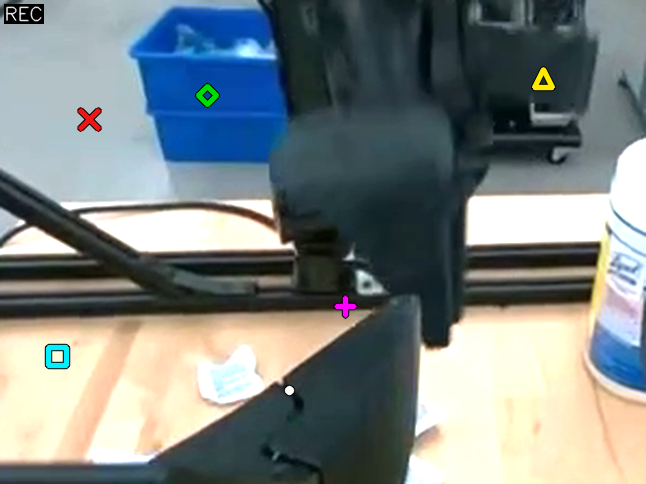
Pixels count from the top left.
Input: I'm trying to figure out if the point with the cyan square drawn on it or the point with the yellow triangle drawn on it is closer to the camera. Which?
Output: the point with the yellow triangle drawn on it
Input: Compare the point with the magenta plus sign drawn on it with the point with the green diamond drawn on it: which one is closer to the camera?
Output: the point with the magenta plus sign drawn on it
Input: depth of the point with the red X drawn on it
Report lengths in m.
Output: 2.753 meters
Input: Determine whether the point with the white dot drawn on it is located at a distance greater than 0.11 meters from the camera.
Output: no
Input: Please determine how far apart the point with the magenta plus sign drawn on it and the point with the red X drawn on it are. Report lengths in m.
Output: 2.276 meters
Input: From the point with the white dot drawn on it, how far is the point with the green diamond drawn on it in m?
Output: 2.381 meters
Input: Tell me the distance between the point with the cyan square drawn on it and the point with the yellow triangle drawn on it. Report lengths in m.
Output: 0.565 meters
